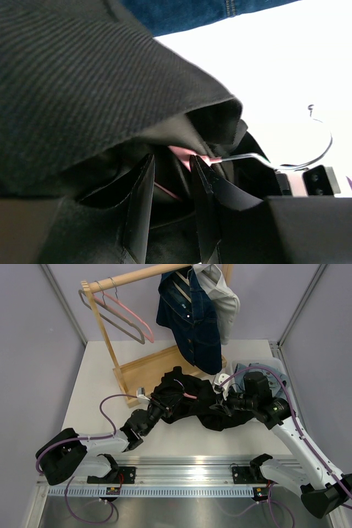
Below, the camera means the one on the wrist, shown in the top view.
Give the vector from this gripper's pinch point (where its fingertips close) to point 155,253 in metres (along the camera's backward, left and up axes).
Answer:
(-0.032, 0.016, -0.083)

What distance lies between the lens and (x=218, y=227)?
2.94 inches

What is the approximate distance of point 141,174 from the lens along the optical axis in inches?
4.24

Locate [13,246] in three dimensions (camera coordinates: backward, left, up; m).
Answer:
(-0.030, 0.023, -0.016)

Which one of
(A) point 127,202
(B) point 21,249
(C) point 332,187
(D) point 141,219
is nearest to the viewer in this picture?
(B) point 21,249

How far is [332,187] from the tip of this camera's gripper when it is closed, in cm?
20.5

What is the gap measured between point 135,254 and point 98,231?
46mm

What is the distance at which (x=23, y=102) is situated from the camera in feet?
0.299

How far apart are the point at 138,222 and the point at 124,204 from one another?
31 mm

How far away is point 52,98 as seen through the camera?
95 mm

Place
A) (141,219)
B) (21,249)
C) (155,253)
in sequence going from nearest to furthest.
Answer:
(21,249)
(141,219)
(155,253)

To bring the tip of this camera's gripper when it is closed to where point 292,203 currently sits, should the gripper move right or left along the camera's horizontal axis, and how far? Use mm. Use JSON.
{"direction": "right", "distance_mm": 21}

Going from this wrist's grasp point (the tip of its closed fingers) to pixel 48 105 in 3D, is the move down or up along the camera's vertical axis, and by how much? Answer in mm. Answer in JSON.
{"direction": "up", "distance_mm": 32}

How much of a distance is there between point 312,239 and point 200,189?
0.083m

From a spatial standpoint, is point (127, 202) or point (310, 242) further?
point (127, 202)

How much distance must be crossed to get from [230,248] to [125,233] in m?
0.035

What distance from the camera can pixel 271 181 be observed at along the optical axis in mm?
265

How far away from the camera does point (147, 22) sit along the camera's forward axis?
293mm

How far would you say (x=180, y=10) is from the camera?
0.927ft

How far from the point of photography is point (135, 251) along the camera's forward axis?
89 millimetres

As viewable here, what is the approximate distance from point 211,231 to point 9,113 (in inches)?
3.84

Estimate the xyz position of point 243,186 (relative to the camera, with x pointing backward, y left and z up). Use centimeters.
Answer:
(-27.1, -8.4, -6.7)

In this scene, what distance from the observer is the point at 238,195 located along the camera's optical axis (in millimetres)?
81

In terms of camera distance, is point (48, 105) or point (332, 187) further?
point (332, 187)

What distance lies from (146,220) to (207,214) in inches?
1.84

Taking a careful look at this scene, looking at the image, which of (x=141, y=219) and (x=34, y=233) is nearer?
(x=34, y=233)

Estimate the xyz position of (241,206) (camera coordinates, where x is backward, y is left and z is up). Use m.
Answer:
(-0.065, -0.020, -0.022)
